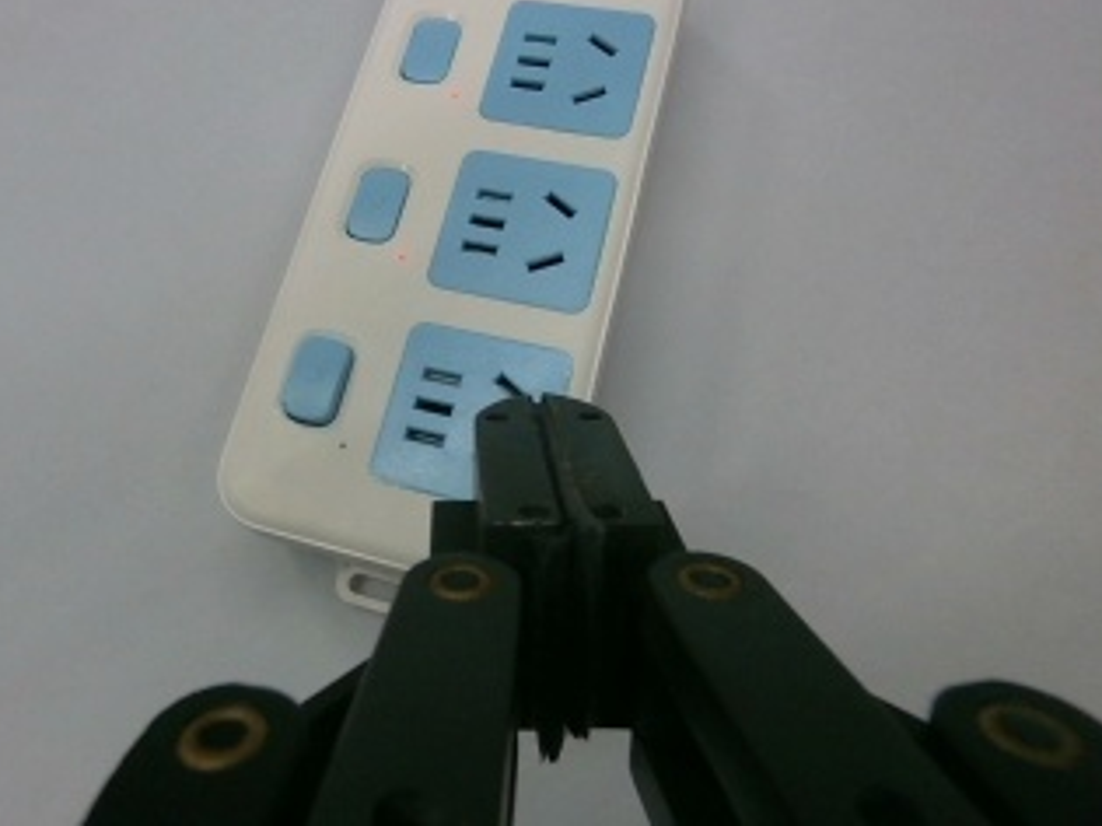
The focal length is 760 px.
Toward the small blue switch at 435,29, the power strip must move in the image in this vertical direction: up.
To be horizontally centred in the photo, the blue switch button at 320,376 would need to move right.
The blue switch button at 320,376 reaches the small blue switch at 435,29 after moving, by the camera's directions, 2.3 centimetres right, 8.4 centimetres up and 2.3 centimetres forward.
